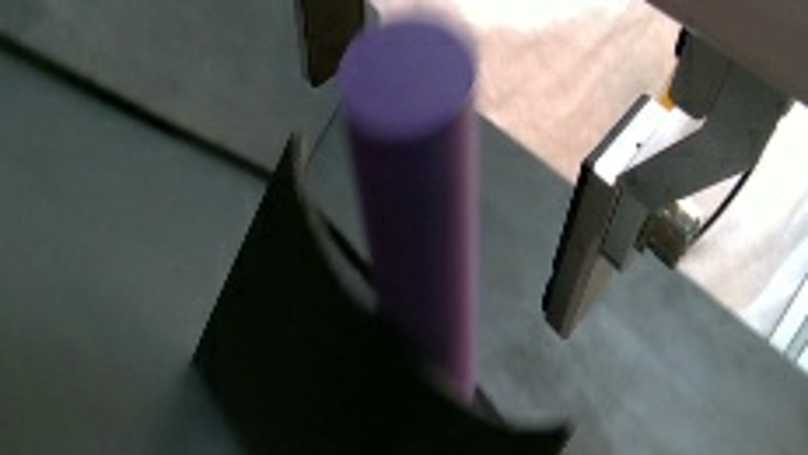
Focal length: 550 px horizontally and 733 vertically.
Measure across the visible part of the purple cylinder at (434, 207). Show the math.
True span ≈ 2.9 cm
Edge pixels: (365, 212), (477, 205)
Span in pixels = √((477 − 365)² + (212 − 205)²) = 112 px
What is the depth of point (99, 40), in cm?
34.6
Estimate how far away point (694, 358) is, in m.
0.405
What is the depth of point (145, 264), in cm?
23.6
